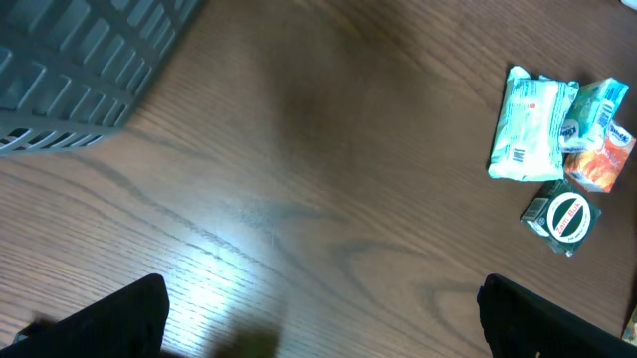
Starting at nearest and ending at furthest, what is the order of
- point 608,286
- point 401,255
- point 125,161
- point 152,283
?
point 152,283, point 125,161, point 401,255, point 608,286

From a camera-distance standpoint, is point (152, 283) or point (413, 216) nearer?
point (152, 283)

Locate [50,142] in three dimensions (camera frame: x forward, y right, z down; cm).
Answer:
(22.1, -18.8, -2.6)

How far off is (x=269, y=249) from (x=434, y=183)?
192 millimetres

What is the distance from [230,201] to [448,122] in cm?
25.0

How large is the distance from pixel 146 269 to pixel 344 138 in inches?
9.35

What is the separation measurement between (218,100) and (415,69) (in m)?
0.21

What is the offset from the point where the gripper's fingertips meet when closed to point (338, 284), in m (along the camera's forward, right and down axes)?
(0.248, 0.019, 0.078)

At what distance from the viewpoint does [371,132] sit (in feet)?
1.13

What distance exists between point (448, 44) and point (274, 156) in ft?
0.75

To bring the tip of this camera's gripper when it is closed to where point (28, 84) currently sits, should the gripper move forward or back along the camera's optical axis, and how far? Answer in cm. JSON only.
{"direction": "forward", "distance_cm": 6.3}

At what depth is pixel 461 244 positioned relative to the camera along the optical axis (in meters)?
0.36

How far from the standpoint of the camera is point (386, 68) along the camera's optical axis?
1.137 ft

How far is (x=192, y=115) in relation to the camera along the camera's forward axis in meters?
0.32

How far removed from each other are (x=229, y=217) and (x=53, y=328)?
0.862 feet

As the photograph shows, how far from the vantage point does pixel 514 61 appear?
369mm

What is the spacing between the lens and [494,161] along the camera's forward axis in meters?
0.35

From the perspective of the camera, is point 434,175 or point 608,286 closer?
point 434,175

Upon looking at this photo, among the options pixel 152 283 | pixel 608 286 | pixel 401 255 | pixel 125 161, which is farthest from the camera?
pixel 608 286

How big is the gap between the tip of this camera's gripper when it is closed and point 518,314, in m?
0.05

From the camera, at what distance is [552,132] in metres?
0.34

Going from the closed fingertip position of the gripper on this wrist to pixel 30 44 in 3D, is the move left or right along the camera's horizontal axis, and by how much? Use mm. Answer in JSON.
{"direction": "left", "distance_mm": 132}

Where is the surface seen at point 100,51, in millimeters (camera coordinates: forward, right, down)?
(196, -136, -79)

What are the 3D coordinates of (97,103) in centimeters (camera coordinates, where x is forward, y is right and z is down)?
(23.3, -16.4, -5.5)

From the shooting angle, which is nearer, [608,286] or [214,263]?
[214,263]

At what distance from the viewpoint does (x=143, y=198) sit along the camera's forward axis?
0.31 metres

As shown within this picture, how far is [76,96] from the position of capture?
0.664ft
